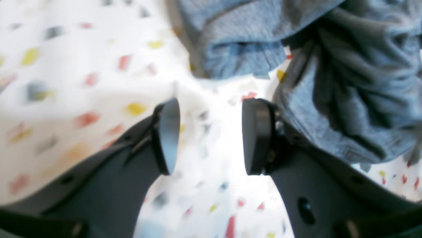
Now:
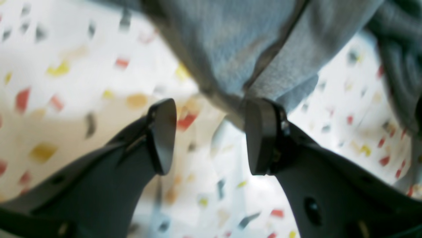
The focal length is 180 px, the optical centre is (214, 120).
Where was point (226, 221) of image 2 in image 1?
[270, 189]
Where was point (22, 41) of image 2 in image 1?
[123, 17]
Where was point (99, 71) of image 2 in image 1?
[181, 49]
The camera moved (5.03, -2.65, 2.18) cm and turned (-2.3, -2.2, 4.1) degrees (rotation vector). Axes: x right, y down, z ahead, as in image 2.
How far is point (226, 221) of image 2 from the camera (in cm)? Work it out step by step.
Same point in image 1: (270, 189)
Lens distortion: small
Without the rotation = (270, 189) rotated by (2.3, 2.2, -4.1) degrees = (281, 177)
Shift in x = 281 - 226 = 55 px
Pixels from centre = 281 - 214 = 67 px
Depth = (focal length · move right - pixels from centre · move ahead) / shift = (180 · 5.03 - 67 · 2.18) / 55 = (905.4 - 146.06) / 55 = 759.34 / 55 = 13.8 cm
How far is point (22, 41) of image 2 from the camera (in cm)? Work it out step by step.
Same point in image 1: (123, 17)
Lens distortion: too large to triangulate
Depth by eye ≈ 10.5 cm
